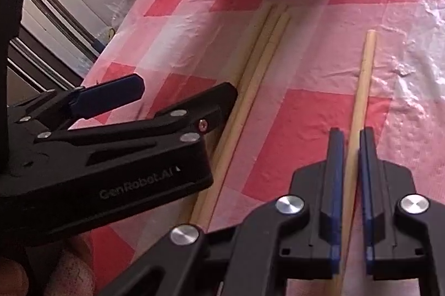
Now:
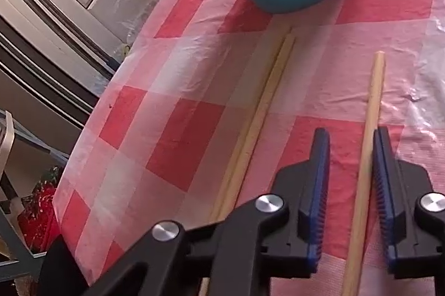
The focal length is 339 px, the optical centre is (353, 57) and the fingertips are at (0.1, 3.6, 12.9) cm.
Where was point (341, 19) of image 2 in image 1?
[334, 0]
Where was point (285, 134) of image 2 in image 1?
[276, 105]
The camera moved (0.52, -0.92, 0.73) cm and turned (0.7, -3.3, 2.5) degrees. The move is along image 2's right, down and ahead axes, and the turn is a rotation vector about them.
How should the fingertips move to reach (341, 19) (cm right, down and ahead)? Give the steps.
Match in image 1: (334, 0)
Lens distortion: small
Corrected for the turn = (334, 0) rotated by (-0.7, 3.3, -2.5) degrees = (351, 5)
Parallax in y = 5 - 19 = -14 px
Pixels from centre = 5 - 57 = -52 px
Depth = (focal length * move down - pixels from centre * move ahead) / parallax = (339 * (-0.92) - (-52) * 0.73) / (-14) = (-311.88 - (-37.96)) / (-14) = -273.92 / (-14) = 19.6 cm
Right of the camera = (x - centre x) * depth / focal length = (341 - 353) * 19.6 / 339 = -0.7 cm
Down from the camera = (y - centre y) * depth / focal length = (19 - 57) * 19.6 / 339 = -2.2 cm
Offset = (right, down, depth) - fingertips = (-0.7, -2.2, 19.6) - (0.1, 3.6, 12.9) = (-0.8, -5.8, 6.7) cm
Is that point where the fingertips would close? no
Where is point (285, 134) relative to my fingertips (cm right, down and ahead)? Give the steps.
Match in image 1: (276, 105)
Lens distortion: small
Corrected for the turn = (276, 105) rotated by (-0.7, 3.3, -2.5) degrees = (298, 112)
Parallax in y = 112 - 134 = -22 px
Pixels from centre = 112 - 57 = 55 px
Depth = (focal length * move down - pixels from centre * move ahead) / parallax = (339 * (-0.92) - 55 * 0.73) / (-22) = (-311.88 - 40.15) / (-22) = -352.03 / (-22) = 16.0 cm
Right of the camera: about -3.3 cm
Down from the camera: about 3.8 cm
Offset = (right, down, depth) - fingertips = (-3.3, 3.8, 16.0) - (0.1, 3.6, 12.9) = (-3.4, 0.2, 3.1) cm
Is that point where the fingertips would close? no
